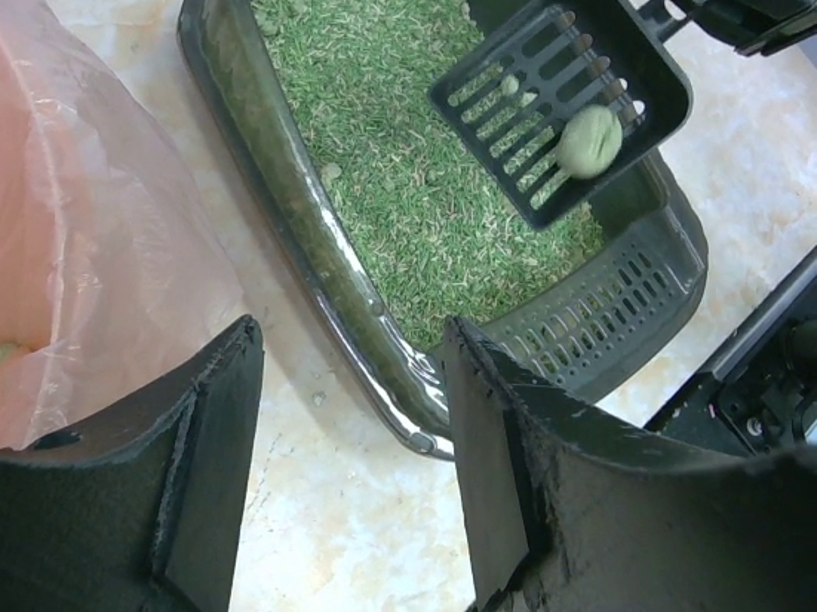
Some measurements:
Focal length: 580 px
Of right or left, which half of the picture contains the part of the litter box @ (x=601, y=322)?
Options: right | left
right
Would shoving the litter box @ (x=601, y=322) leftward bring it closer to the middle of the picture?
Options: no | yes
yes
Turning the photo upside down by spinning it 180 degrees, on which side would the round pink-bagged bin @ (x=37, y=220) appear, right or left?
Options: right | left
right
